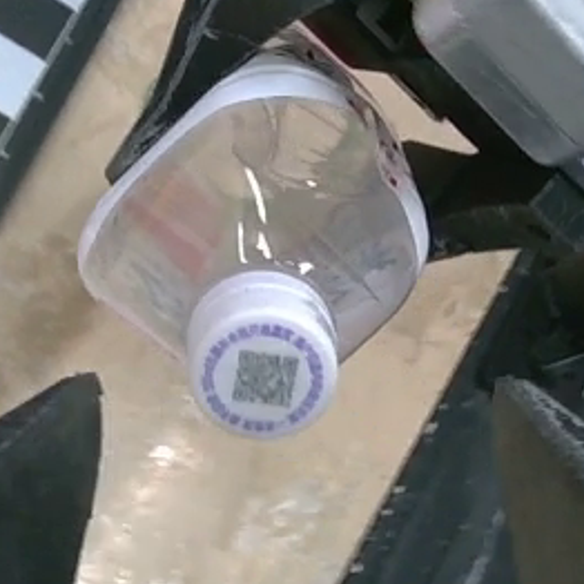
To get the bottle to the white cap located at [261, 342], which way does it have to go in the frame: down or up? Down.
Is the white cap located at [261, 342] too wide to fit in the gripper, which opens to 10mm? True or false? True.
